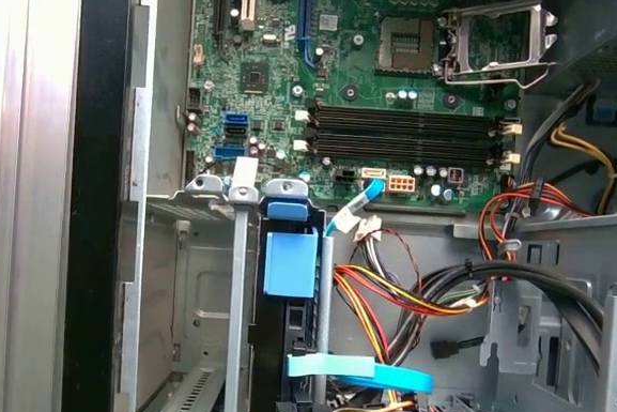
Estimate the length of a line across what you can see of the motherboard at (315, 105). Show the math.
True size ≈ 24.3 cm
Endpoints: (187, 105), (518, 105)
Apparent size = 518 - 187 = 331 px
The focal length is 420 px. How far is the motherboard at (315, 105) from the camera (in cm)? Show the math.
Depth = focal length · true size / apparent size = 420 · 24.3 / 331 = 30.8 cm
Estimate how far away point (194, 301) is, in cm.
33.1
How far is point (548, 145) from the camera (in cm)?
29.4
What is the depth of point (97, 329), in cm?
16.0
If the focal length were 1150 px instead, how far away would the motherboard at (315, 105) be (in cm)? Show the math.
Depth = focal length · true size / apparent size = 1150 · 24.3 / 331 = 84.4 cm
